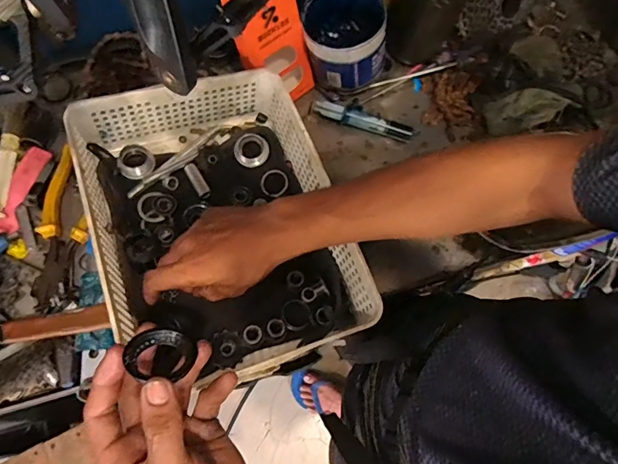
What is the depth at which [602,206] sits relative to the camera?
0.990ft

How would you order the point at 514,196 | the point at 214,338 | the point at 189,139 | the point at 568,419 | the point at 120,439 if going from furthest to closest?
the point at 189,139 > the point at 214,338 > the point at 514,196 > the point at 120,439 > the point at 568,419

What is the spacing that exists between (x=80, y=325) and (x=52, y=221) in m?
0.139

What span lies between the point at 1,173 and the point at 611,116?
798 millimetres

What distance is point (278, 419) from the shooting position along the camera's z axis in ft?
4.235

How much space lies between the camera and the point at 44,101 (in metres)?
0.585

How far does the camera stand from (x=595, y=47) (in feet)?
2.156

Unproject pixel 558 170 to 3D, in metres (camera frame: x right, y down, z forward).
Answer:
(0.190, -0.047, 0.342)

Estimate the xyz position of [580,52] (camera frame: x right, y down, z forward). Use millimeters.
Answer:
(393, -260, 649)

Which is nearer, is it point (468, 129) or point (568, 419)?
point (568, 419)

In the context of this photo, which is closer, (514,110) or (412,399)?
(412,399)

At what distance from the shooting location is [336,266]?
20.11 inches

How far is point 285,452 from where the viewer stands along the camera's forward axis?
4.155ft

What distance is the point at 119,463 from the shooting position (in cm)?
29.6

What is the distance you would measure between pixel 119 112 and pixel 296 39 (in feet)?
0.742

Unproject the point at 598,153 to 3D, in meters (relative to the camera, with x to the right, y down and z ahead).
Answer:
(0.194, -0.052, 0.302)

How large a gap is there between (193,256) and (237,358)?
5.01 inches

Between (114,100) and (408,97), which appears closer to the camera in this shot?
(114,100)

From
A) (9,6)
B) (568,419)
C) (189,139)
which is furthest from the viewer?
(189,139)

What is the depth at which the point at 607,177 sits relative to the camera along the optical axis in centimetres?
29.2

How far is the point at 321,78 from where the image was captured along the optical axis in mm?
595

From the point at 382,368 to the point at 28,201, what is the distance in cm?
46.2

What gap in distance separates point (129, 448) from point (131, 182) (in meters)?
0.319
